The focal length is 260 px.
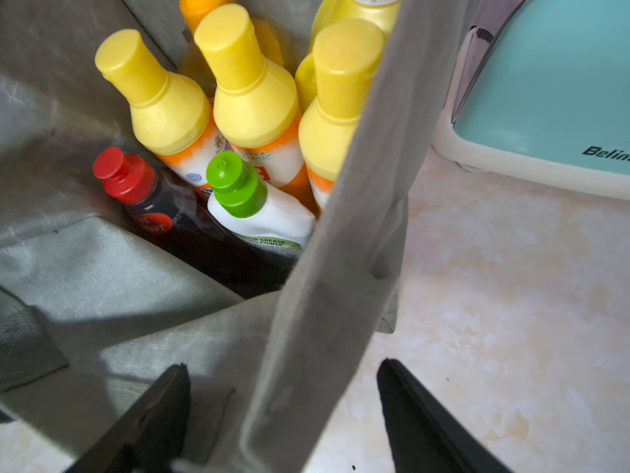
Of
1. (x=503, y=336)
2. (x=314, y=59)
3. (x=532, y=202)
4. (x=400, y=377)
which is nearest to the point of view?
(x=400, y=377)

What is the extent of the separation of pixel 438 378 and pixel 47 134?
36.2cm

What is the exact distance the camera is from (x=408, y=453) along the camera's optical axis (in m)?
0.080

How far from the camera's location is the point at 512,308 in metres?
0.292

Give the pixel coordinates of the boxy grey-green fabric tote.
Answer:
(346, 205)

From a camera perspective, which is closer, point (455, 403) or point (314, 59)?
point (314, 59)

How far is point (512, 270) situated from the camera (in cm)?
30.2

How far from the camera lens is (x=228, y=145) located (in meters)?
0.200

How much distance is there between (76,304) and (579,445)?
0.394m

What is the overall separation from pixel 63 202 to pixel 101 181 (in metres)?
0.030

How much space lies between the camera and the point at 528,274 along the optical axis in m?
0.300

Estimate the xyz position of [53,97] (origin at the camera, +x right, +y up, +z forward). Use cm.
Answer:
(-15.3, 7.6, 13.5)

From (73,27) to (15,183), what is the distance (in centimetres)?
9.6

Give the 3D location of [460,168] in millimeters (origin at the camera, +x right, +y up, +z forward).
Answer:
(174, 78, 342)

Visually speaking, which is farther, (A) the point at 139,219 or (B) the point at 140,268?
(A) the point at 139,219

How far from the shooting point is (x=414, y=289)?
308 mm

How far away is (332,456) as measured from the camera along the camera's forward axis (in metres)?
0.269

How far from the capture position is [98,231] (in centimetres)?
13.9
